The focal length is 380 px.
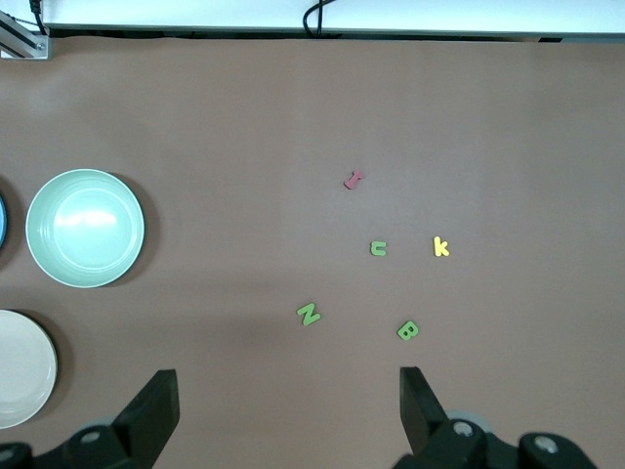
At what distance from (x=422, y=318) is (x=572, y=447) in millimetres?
567

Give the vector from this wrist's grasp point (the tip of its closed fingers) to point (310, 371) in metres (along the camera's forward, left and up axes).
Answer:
(0.482, -0.003, -0.172)

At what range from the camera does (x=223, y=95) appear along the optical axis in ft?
2.135

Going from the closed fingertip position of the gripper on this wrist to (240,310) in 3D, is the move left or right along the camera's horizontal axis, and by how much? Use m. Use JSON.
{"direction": "left", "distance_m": 0.116}

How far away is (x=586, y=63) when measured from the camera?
641 millimetres

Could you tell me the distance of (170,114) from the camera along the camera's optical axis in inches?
25.65

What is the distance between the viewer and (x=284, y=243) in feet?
2.125

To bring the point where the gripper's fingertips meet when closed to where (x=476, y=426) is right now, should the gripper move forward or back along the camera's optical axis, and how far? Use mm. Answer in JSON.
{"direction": "back", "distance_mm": 60}

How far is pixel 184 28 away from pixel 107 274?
0.444 meters

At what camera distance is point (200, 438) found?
64.8cm

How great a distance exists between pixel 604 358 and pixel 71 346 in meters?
0.919

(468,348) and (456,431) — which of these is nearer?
(456,431)

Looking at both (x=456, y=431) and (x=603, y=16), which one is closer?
(x=456, y=431)

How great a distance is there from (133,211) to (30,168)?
0.203m

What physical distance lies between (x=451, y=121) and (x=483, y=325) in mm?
353

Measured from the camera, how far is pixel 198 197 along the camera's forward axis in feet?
2.134

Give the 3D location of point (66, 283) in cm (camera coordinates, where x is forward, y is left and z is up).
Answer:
(63.0, 41.6, -8.0)

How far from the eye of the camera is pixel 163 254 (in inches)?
25.63

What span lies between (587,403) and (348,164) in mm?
576

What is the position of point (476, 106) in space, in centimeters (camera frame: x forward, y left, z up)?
(64.4, -27.7, 22.3)

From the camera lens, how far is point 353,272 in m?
0.646

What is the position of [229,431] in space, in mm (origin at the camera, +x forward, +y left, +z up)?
(647, 146, -336)

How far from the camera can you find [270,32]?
0.667 meters

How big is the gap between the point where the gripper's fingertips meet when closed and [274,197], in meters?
0.504

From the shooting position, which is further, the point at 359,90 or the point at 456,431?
the point at 359,90
